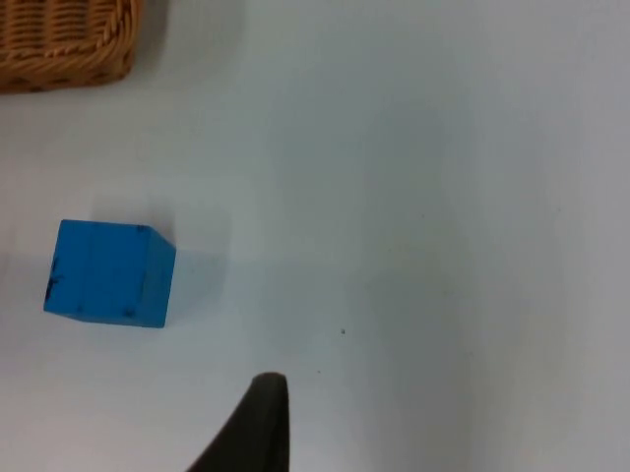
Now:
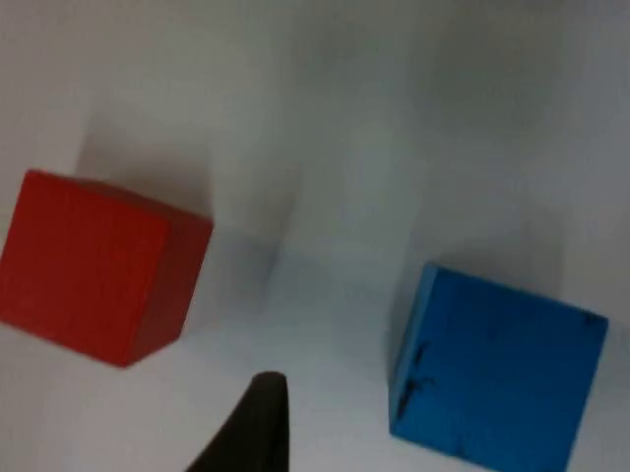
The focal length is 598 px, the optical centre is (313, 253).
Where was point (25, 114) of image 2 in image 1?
out of view
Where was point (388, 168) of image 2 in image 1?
[72, 195]
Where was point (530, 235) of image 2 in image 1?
[156, 216]
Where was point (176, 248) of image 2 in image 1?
out of view
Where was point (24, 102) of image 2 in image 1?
out of view
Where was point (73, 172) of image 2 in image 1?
out of view
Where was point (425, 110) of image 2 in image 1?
[90, 161]
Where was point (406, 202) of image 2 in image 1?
[84, 211]
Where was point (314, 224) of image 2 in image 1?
[31, 234]
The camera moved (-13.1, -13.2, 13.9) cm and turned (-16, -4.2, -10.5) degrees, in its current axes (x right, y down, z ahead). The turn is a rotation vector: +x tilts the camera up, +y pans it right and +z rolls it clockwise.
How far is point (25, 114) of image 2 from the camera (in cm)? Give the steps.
In image 1: out of view, so can't triangulate
Depth by eye ≈ 23.1 cm
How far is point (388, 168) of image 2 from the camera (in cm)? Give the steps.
In image 1: (72, 195)
Lens distortion: small
Without the rotation = (72, 195) rotated by (16, 4.2, 10.5) degrees = (136, -21)
Disparity in x = 136 − 388 = -252 px
Pixels from centre = 136 − 313 = -177 px
Depth = (focal length × move right − pixels from centre × move ahead) / disparity = (598 × (-13.1) − (-177) × 13.9) / (-252) = (-7833.8 − (-2460.3)) / (-252) = -5373.5 / (-252) = 21.3 cm
